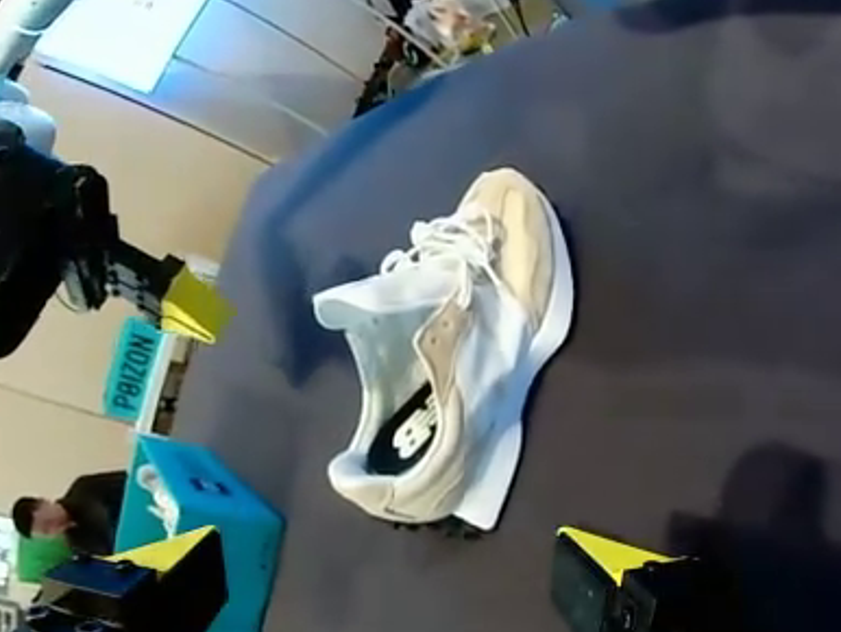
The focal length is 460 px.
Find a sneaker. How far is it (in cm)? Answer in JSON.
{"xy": [449, 354], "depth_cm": 27.4}
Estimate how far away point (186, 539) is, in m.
0.088
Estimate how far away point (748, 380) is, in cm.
21.2
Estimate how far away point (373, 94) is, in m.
2.422
